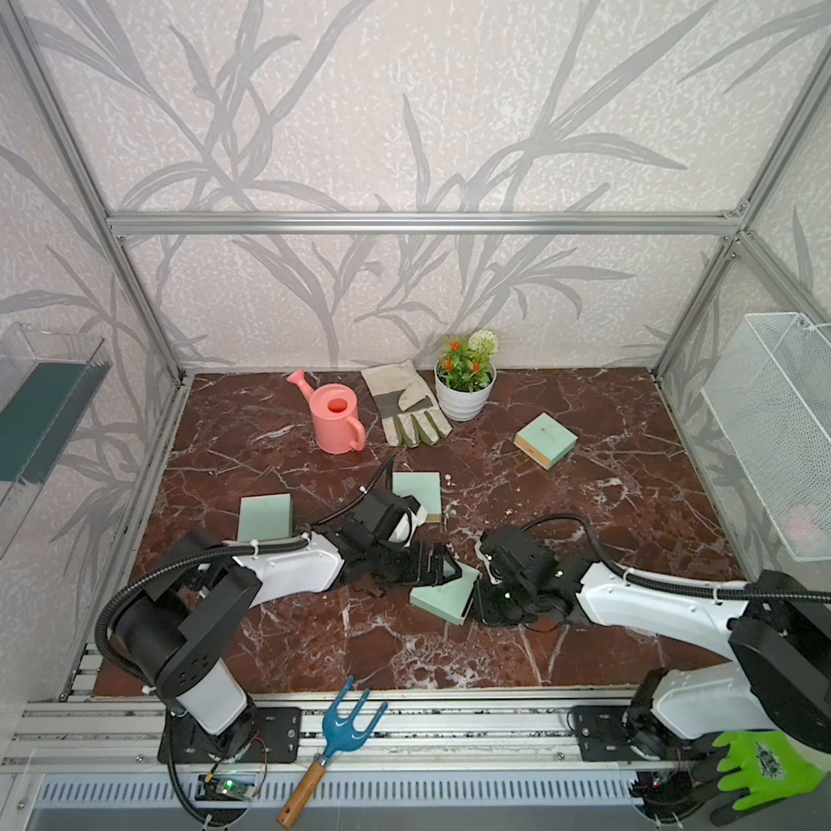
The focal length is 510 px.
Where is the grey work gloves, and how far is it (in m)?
(410, 417), 1.130 m
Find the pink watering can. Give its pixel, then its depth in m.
(338, 429), 1.023 m
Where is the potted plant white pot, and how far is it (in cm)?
(465, 372), 102.4 cm
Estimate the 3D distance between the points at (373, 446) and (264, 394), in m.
0.300
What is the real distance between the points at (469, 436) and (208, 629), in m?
0.750
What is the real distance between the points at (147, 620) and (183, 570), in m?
0.052
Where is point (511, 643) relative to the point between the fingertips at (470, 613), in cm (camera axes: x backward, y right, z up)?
1.9, 6.5, -4.2
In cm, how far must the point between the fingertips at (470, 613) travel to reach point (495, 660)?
8.0
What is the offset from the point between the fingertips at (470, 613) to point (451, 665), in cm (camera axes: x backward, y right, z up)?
4.1, -3.6, -6.7
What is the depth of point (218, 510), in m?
1.000
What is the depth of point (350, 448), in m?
1.072
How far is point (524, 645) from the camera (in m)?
0.836
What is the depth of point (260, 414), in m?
1.155
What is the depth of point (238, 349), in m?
1.224
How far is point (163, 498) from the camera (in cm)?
101.8
